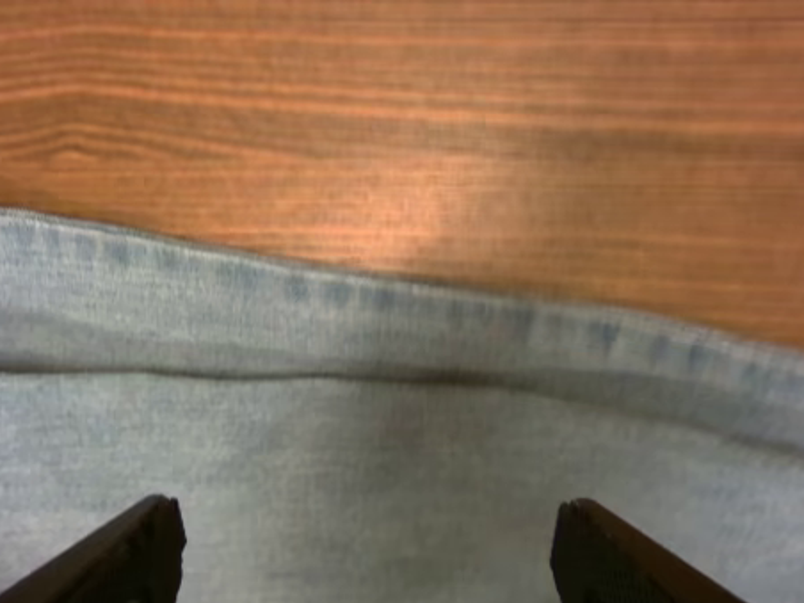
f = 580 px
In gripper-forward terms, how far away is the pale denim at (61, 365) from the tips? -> Approx. 10.8 centimeters.
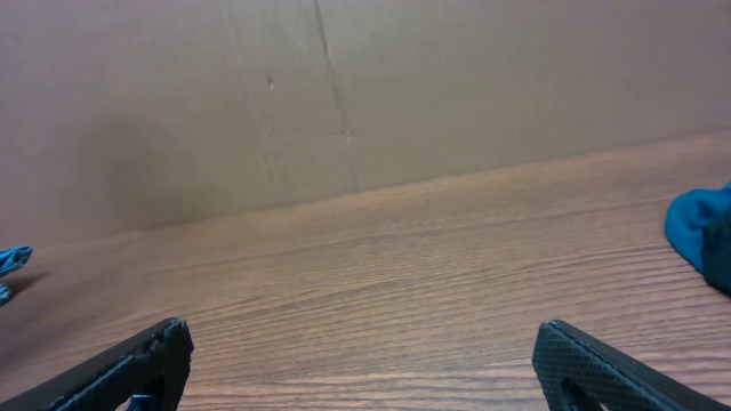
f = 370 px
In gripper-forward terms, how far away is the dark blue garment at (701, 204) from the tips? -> Approx. 26.4 centimeters.
